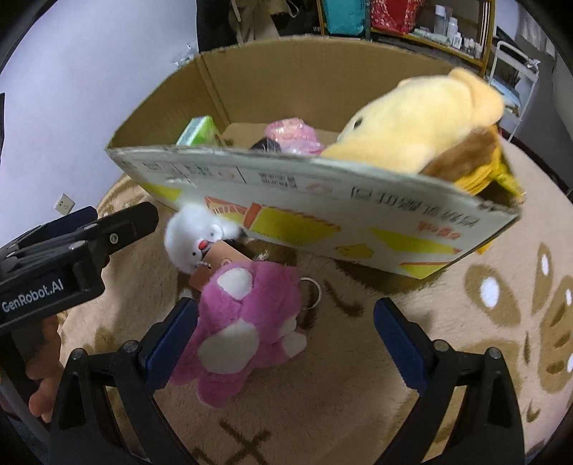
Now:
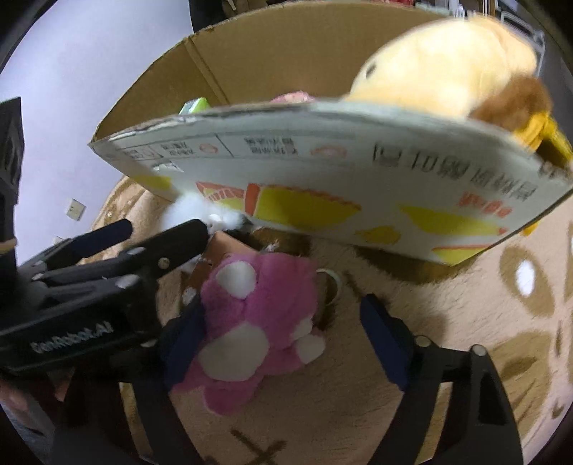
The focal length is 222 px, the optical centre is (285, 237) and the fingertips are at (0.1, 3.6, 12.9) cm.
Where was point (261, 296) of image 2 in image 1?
[255, 298]
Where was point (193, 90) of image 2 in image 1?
[199, 106]
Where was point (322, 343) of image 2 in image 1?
[304, 340]
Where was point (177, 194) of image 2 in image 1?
[183, 204]
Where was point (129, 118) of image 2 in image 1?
[143, 128]
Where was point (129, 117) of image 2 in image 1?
[142, 127]
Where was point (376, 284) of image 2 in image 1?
[352, 293]
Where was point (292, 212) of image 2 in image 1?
[283, 228]
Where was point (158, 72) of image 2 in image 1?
[171, 86]
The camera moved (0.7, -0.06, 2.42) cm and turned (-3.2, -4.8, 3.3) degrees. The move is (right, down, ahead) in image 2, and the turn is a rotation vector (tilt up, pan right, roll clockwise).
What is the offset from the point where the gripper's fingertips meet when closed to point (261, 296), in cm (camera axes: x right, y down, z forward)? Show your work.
Same point in image 1: (255, 298)
Lens distortion: small
Without the rotation = (255, 298) rotated by (3.2, 4.8, -3.3) degrees = (277, 286)
Disparity in x = 277 - 261 = 16 px
Pixels from centre = 277 - 285 = -8 px
Depth = (focal length × move right - pixels from centre × move ahead) / disparity = (222 × 0.7 - (-8) × 2.42) / 16 = (155.4 - (-19.36)) / 16 = 174.76 / 16 = 10.9 cm
Right of the camera = (x - centre x) × depth / focal length = (261 - 285) × 10.9 / 222 = -1.2 cm
Down from the camera = (y - centre y) × depth / focal length = (296 - 237) × 10.9 / 222 = 2.9 cm
Offset = (right, down, depth) - fingertips = (-1.2, 2.9, 10.9) - (0.1, 3.6, 12.9) = (-1.3, -0.7, -2.0) cm
Would closing now pinch that exact spot? maybe
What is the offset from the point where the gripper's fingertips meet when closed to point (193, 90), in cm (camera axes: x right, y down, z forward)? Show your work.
Same point in image 1: (199, 106)
Lens distortion: too large to triangulate
Depth ≈ 16.9 cm
Right of the camera ≈ -9.1 cm
Down from the camera ≈ -14.5 cm
Offset = (right, down, depth) - fingertips = (-9.1, -14.5, 16.9) - (0.1, 3.6, 12.9) = (-9.2, -18.1, 4.0) cm
Would closing now pinch that exact spot? no
